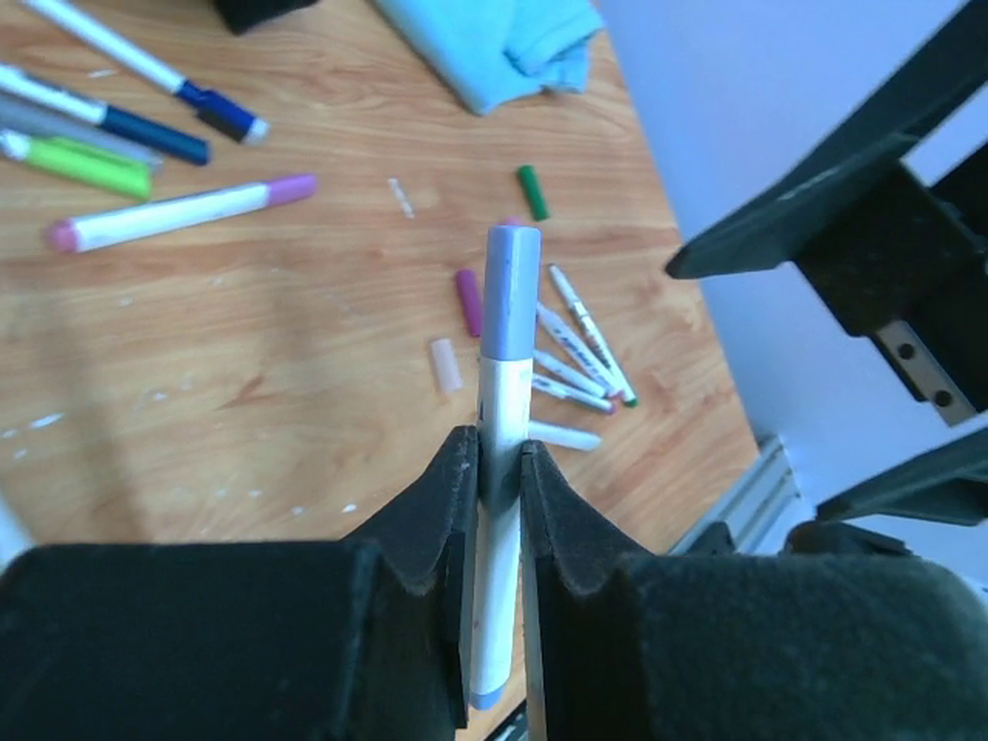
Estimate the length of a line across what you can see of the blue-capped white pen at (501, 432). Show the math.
Physical size ≈ 12.2 cm
Opposite edges: (483, 709), (515, 225)
Size in pixels = √((515 − 483)² + (709 − 225)²) = 485 px
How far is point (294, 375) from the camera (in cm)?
28.4
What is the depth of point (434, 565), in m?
0.071
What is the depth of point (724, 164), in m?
0.652
